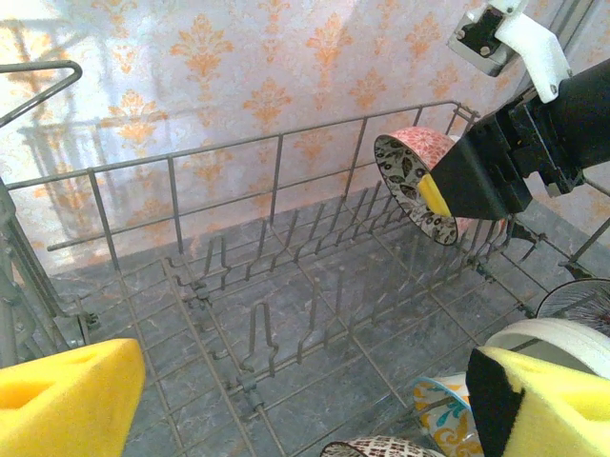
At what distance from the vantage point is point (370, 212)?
54.7 centimetres

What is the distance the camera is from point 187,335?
0.38m

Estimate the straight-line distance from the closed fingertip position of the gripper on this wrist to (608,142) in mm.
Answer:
226

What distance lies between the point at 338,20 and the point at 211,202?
256 mm

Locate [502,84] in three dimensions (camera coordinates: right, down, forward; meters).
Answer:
(0.339, -0.244, 0.623)

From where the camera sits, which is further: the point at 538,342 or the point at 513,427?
the point at 538,342

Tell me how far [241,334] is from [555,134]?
0.31m

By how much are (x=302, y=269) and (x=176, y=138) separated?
0.20 metres

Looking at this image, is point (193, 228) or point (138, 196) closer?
point (138, 196)

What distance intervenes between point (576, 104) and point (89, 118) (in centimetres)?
37.5

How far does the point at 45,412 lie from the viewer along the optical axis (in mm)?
63

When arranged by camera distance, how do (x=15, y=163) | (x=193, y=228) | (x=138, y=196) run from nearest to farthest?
1. (x=15, y=163)
2. (x=138, y=196)
3. (x=193, y=228)

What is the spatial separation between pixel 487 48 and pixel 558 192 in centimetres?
9.7

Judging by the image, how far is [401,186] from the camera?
1.285ft

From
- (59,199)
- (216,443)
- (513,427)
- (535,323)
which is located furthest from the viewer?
(59,199)

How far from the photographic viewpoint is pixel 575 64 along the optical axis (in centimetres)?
58.6

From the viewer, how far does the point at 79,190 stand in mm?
378

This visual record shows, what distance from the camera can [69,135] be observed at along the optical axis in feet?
1.12

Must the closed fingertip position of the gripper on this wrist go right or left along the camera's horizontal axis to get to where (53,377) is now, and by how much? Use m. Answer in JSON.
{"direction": "left", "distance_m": 0.051}

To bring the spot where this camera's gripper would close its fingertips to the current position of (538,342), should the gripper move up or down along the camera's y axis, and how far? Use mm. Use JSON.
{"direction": "down", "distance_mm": 56}

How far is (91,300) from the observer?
39.1 centimetres

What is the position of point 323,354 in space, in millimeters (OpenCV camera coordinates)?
(23, 127, 379)

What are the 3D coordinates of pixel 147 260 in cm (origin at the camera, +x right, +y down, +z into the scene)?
(-18.0, 3.7, 44.0)

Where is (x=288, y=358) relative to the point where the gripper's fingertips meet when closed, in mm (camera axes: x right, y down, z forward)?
(-13, 92, 273)

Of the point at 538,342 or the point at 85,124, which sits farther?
the point at 85,124

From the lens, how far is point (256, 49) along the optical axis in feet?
1.24

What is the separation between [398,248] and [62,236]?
1.326 ft
